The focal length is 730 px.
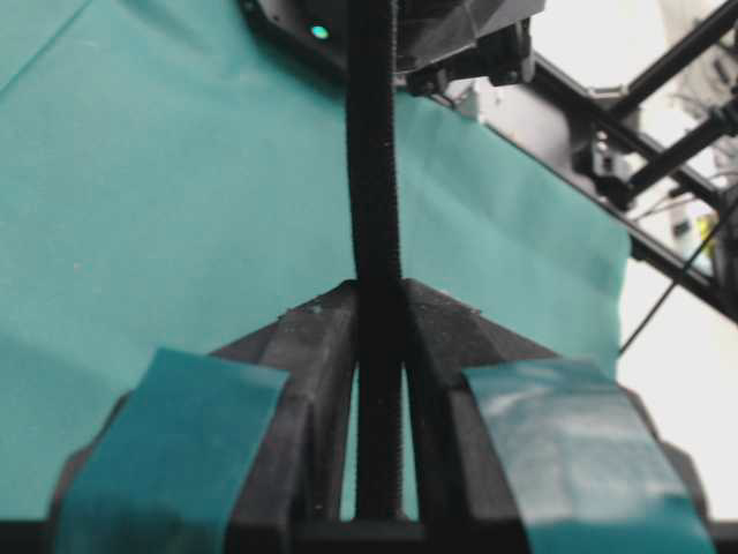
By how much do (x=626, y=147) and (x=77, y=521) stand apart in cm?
98.7

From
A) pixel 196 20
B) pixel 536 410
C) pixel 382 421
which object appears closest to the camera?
pixel 536 410

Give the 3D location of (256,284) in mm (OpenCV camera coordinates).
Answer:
(-61, 8, 446)

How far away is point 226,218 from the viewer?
46.2 centimetres

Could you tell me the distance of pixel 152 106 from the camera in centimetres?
47.9

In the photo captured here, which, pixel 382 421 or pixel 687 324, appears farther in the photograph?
pixel 687 324

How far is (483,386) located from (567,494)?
0.021m

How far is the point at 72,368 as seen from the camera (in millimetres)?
350

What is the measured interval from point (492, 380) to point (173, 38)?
49.6cm

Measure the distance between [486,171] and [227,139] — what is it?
0.274m

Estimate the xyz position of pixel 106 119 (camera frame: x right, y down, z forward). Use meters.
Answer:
(-0.154, -0.094, 0.451)

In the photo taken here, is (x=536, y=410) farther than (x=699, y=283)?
No

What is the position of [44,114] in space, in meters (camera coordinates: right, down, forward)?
(-0.182, -0.091, 0.425)

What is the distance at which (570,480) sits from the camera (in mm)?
68

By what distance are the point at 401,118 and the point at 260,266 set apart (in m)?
0.253

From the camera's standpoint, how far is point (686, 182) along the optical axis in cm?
101.5

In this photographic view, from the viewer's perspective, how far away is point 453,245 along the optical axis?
0.589 metres

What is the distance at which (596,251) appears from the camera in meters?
0.717

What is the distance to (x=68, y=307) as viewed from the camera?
0.366 m

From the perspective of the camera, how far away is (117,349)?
1.212 ft

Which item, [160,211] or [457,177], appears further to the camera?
[457,177]

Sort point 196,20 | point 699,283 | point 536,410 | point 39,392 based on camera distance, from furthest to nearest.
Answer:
point 699,283, point 196,20, point 39,392, point 536,410
